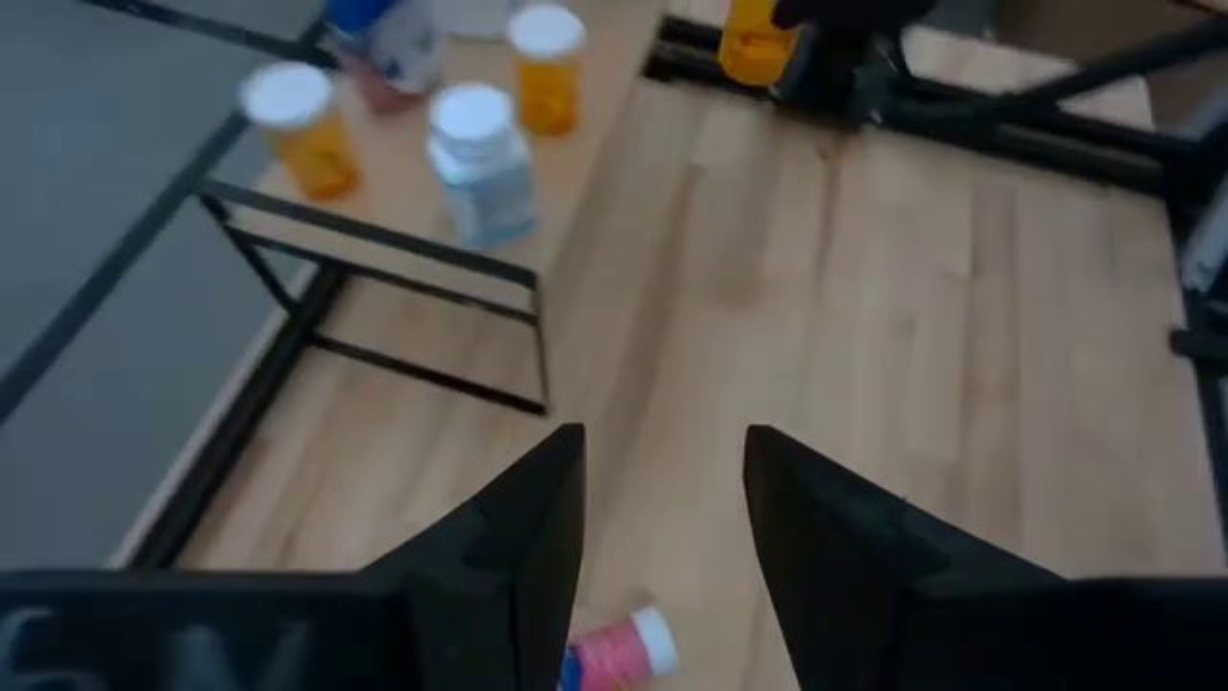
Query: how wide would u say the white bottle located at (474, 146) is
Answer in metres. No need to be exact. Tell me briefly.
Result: Somewhere near 0.05 m.
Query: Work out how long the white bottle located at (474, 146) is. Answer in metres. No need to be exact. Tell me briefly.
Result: Somewhere around 0.09 m.
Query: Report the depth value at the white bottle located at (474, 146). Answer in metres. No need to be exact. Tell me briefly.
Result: Somewhere near 0.31 m.
